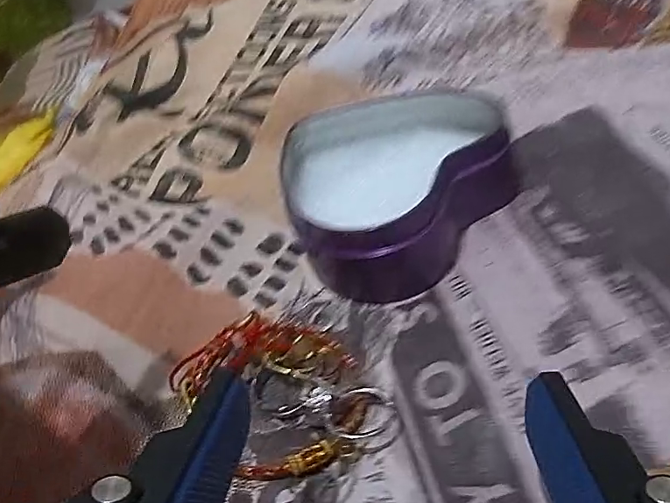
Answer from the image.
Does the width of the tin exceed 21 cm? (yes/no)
no

